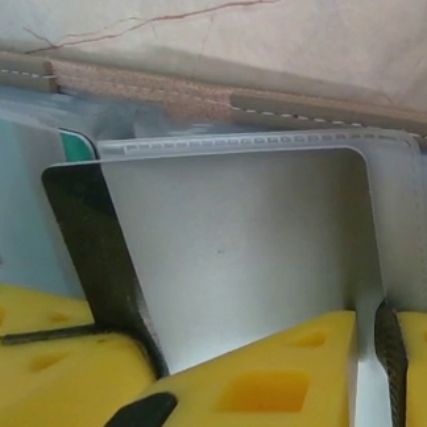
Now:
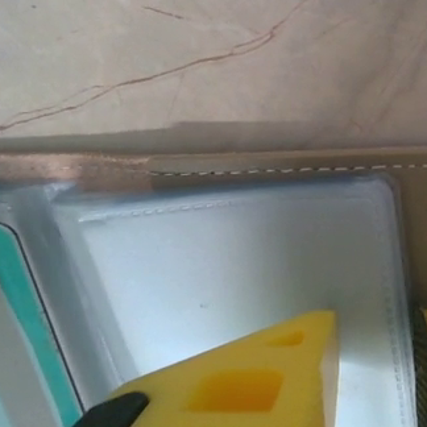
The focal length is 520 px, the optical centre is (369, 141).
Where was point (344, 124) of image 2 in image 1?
[372, 93]
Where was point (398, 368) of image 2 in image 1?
hidden
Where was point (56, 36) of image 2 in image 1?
out of view
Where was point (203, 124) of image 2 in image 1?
[231, 71]
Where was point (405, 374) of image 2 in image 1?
hidden
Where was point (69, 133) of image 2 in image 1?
[109, 61]
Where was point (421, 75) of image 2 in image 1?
out of view
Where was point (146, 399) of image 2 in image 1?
on the gripper
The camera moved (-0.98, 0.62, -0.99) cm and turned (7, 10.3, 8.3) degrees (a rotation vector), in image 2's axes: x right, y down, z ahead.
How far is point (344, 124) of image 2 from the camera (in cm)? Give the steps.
In image 1: (372, 93)
Lens distortion: small
Corrected for the turn = (372, 93) rotated by (-7, -10.3, -8.3) degrees = (276, 163)
Disparity in x = 276 - 344 = -68 px
Pixels from centre = 276 - 369 = -93 px
Depth = (focal length * move right - pixels from centre * move ahead) / disparity = (520 * (-0.98) - (-93) * (-0.99)) / (-68) = (-509.6 - 92.07) / (-68) = -601.67 / (-68) = 8.8 cm
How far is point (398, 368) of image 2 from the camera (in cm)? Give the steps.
In image 1: hidden, so can't triangulate
Estimated depth ≈ 9.8 cm
